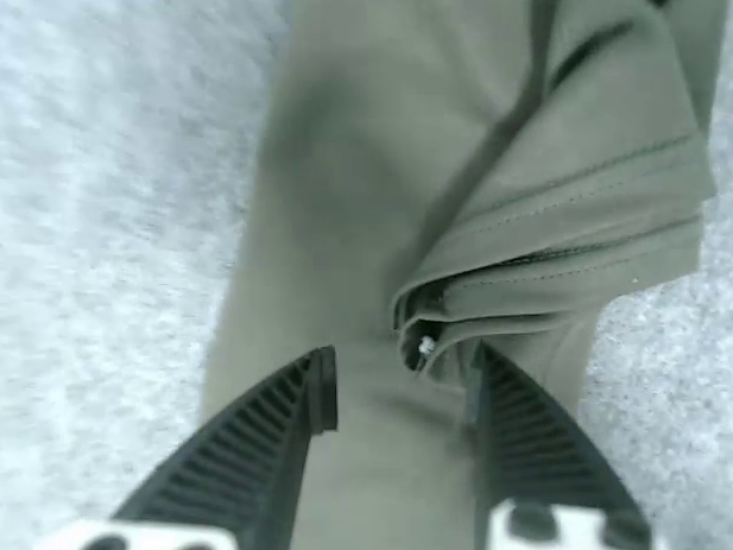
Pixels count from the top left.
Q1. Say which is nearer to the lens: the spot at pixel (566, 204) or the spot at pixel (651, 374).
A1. spot at pixel (566, 204)

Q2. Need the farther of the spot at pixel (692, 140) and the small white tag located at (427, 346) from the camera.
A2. small white tag located at (427, 346)

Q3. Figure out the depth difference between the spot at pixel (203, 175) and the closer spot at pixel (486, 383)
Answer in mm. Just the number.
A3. 91

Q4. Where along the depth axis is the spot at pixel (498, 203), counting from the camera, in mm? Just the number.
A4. 155

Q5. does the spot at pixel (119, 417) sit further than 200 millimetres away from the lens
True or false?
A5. True.

